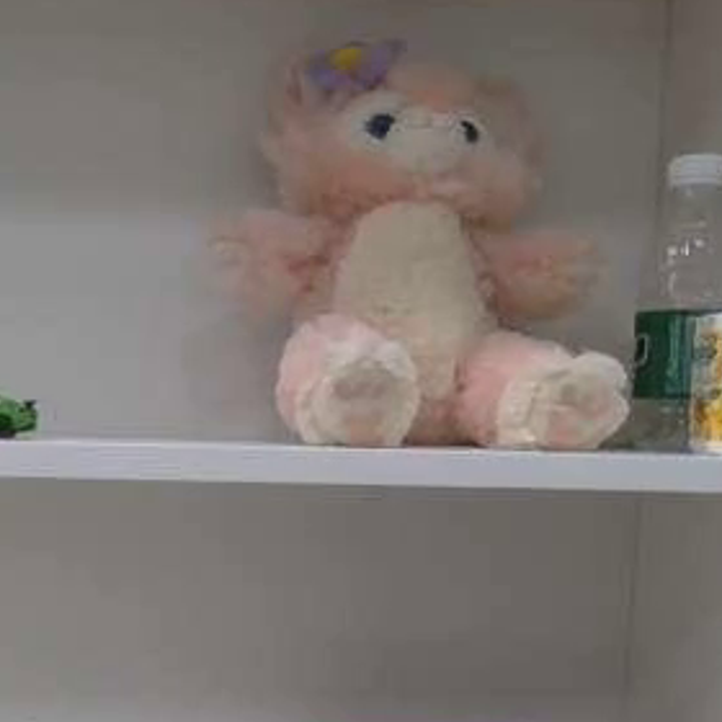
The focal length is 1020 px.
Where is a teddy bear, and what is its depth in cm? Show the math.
Position in the image: (395, 259)
Edges: (249, 299), (540, 230)
Size in the image = sqrt((540 - 249)**2 + (299 - 230)**2) = 299 px
Physical size ~ 19.4 cm
Distance from the camera = focal length * physical size / size in the image = 1020 * 19.4 / 299 = 66.2 cm
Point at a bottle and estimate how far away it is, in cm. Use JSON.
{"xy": [694, 272], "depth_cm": 60.3}
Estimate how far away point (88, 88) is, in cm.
72.2
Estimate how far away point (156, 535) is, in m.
0.754
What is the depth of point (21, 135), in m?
0.725
